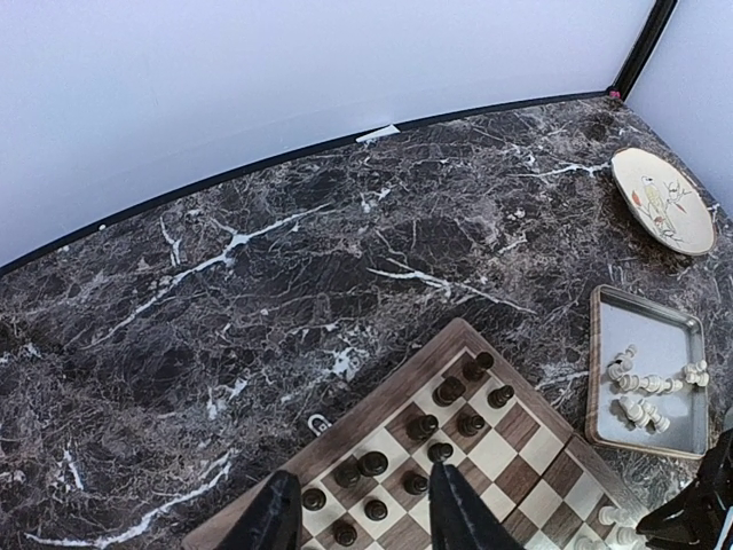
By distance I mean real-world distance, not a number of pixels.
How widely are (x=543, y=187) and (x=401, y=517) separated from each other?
0.40 metres

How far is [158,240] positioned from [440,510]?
38.8 centimetres

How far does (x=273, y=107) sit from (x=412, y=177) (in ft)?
0.58

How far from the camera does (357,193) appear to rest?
42.1 centimetres

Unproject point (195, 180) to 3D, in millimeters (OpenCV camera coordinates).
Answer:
(-192, -114, 433)

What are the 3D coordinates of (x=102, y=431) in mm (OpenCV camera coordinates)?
(-221, 135, 275)

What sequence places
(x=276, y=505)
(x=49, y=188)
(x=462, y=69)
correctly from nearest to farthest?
1. (x=276, y=505)
2. (x=49, y=188)
3. (x=462, y=69)

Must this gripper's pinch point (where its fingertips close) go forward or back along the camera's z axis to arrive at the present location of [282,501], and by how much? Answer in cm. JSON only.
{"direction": "back", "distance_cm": 1.8}

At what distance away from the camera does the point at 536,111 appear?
0.54m

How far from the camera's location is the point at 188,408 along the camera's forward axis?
295 mm

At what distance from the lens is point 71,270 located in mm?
351

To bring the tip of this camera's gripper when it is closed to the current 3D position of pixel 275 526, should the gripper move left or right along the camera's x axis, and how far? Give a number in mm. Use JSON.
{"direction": "left", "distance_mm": 18}

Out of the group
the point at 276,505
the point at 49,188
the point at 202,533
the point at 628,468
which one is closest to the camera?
the point at 276,505

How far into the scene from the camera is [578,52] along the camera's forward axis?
52.3 cm

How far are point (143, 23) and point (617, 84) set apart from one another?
2.797ft

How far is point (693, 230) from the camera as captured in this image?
423 millimetres

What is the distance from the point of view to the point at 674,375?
326 mm

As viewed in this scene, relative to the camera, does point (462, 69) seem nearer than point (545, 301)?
No

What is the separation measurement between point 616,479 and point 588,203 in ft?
1.10

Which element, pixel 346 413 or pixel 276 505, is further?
pixel 346 413

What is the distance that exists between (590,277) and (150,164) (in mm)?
504

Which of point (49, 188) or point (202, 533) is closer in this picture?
point (202, 533)

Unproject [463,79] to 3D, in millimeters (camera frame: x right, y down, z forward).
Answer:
(149, -274, 489)

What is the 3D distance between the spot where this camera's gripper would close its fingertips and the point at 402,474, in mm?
190

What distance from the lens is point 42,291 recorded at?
13.23 inches

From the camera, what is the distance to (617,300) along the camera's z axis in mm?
368

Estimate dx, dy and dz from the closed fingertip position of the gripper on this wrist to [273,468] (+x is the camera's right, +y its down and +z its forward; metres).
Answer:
(-0.067, 0.095, 0.185)
